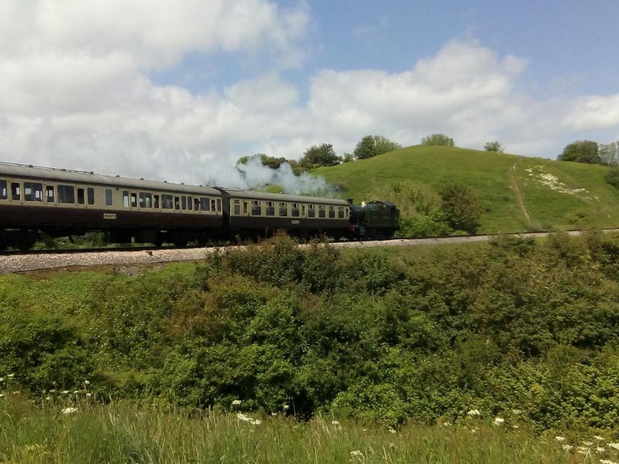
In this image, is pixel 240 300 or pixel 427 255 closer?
pixel 240 300

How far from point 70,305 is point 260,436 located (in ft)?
30.5

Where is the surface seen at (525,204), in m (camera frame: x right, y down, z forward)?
(30.50, -3.88, 74.16)

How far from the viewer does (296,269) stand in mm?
17482

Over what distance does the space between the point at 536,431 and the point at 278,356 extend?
5573 mm

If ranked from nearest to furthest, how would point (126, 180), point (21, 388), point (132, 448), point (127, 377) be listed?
point (132, 448) → point (21, 388) → point (127, 377) → point (126, 180)

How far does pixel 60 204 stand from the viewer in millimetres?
19272

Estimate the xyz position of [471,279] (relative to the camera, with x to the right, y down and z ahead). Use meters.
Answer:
(5.09, 1.49, 16.39)

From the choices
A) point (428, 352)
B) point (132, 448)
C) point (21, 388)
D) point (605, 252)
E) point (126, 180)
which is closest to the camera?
point (132, 448)

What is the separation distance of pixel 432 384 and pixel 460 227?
46.1 meters

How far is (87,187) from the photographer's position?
2028cm

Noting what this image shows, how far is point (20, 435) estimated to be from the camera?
5.89m

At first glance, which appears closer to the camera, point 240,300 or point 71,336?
point 71,336

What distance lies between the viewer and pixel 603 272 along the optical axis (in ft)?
57.4

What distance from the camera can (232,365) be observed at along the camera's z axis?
37.3ft

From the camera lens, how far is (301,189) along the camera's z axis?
53016mm

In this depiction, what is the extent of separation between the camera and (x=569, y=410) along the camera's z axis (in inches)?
401

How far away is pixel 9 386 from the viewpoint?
8.84 metres

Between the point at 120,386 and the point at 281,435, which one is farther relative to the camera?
the point at 120,386

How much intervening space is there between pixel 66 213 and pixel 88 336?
29.7 feet

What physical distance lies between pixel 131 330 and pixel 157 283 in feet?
9.32

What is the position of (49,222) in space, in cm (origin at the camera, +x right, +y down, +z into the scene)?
(-981, -35, 1896)

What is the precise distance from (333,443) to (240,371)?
18.0ft
